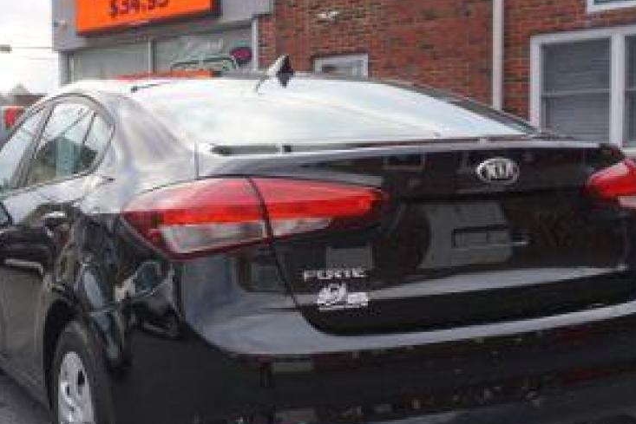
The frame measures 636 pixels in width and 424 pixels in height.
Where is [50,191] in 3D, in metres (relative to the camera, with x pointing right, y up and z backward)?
(-1.03, 0.08, -3.96)

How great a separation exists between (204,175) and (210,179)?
4cm

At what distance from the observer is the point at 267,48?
51.3 feet

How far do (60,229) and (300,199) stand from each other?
1.17 metres

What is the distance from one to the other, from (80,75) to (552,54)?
33.2 feet

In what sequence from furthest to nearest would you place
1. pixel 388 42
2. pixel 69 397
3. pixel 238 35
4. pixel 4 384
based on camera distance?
1. pixel 238 35
2. pixel 388 42
3. pixel 4 384
4. pixel 69 397

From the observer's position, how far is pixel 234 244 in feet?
9.23

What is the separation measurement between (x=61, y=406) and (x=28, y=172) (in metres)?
1.29

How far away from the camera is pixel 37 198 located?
4067mm

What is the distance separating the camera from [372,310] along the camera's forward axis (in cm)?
287

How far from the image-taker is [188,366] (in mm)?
2806

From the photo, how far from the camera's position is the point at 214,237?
9.26 ft

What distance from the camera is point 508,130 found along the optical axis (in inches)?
144

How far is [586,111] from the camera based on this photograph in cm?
1219

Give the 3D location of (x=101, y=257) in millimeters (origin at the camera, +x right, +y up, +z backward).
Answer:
(-681, -141, -3222)

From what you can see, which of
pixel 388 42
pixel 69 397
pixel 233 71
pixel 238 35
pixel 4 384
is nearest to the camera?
pixel 69 397

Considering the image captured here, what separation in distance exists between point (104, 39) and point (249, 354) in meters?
16.5

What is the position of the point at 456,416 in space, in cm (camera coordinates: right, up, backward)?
(38, -56, -290)

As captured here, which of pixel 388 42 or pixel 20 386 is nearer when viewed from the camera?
pixel 20 386

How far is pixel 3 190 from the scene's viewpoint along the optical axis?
4728 mm

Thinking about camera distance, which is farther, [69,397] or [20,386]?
[20,386]

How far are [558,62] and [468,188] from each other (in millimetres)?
9781

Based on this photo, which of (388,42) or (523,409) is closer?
(523,409)
